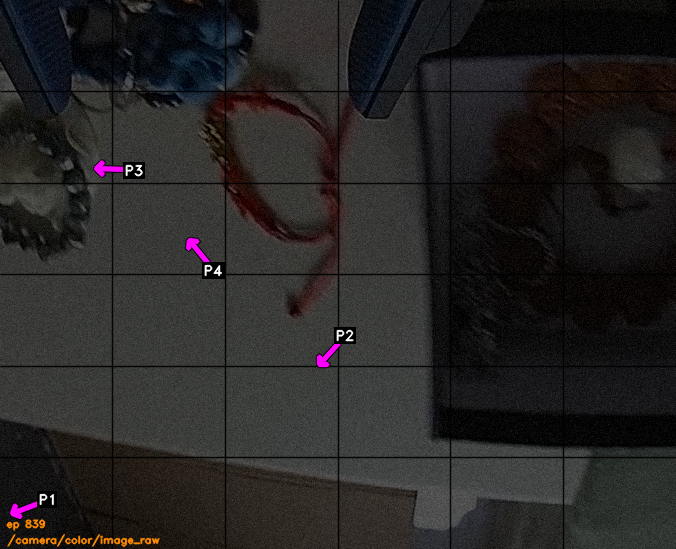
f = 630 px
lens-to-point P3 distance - 9.0 inches
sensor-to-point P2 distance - 10.1 inches
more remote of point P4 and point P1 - point P1
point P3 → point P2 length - 4.7 inches
